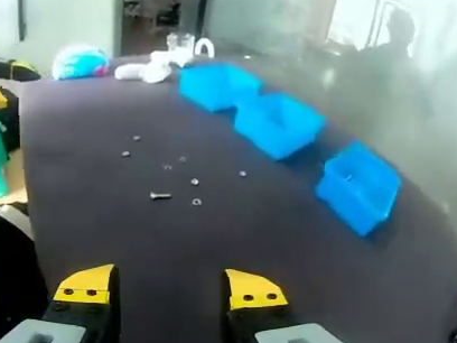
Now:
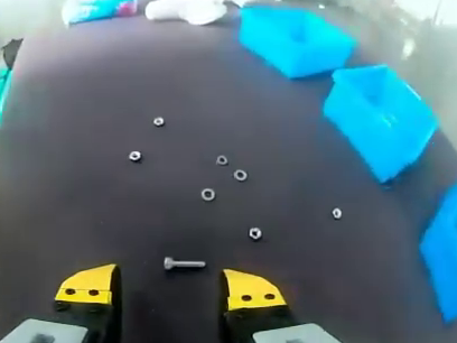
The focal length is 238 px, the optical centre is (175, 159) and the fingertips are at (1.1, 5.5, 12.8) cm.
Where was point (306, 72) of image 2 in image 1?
[224, 106]
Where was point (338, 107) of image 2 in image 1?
[243, 123]
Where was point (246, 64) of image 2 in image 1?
[186, 107]
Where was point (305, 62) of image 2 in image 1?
[223, 99]
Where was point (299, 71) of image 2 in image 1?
[219, 105]
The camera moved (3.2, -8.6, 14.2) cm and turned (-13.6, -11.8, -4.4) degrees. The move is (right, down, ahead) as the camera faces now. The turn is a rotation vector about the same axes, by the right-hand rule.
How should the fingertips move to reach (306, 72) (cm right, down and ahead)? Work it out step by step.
In image 1: (224, 106)
Lens distortion: too large to triangulate
Depth by eye ≈ 26.1 cm
Right of the camera ≈ 17.0 cm
Down from the camera ≈ -11.3 cm
Offset = (right, down, depth) − fingertips = (17.0, -11.3, 26.1) − (1.1, 5.5, 12.8) = (15.9, -16.8, 13.3) cm
Would the fingertips close on that exact spot? no
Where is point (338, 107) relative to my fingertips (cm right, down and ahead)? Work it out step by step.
In image 1: (243, 123)
Lens distortion: too large to triangulate
Depth by eye ≈ 20.2 cm
Right of the camera ≈ 17.0 cm
Down from the camera ≈ -5.4 cm
Offset = (right, down, depth) − fingertips = (17.0, -5.4, 20.2) − (1.1, 5.5, 12.8) = (15.9, -10.9, 7.4) cm
Would the fingertips close on that exact spot? no
